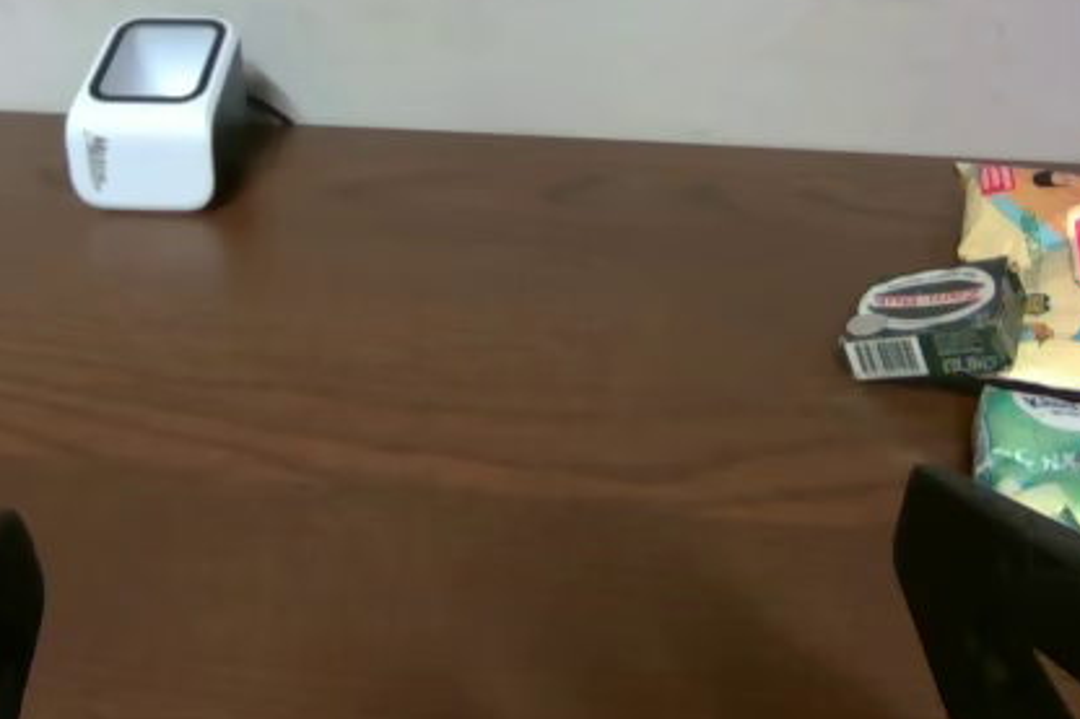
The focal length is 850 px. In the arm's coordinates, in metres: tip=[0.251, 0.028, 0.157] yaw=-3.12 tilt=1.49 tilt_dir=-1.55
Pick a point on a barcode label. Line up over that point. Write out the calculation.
Barcode label: pixel (881, 356)
Where the gripper would land: below the picture
Gap right in the picture ≈ 0.189 m
Gap up in the picture ≈ 0.232 m
Picture right, in the arm's axes = (cos(yaw), sin(yaw)) = (cos(-3.12), sin(-3.12)) = (-1.000, -0.022)
Picture up, in the arm's axes = (-sin(yaw), cos(yaw)) = (0.022, -1.000)
Move = gap right × picture right + gap up × picture up = 0.189 × (-1.000, -0.022) + 0.232 × (0.022, -1.000) = (-0.184, -0.236) m
Target = tip + move = (0.251, 0.028) + (-0.184, -0.236) = (0.067, -0.208) m
Distance to move = √((-0.184)² + (-0.236)²) = 0.299 m
Lined up before the move (within 0.02 m)? 0.299 ≥ 0.02, so no
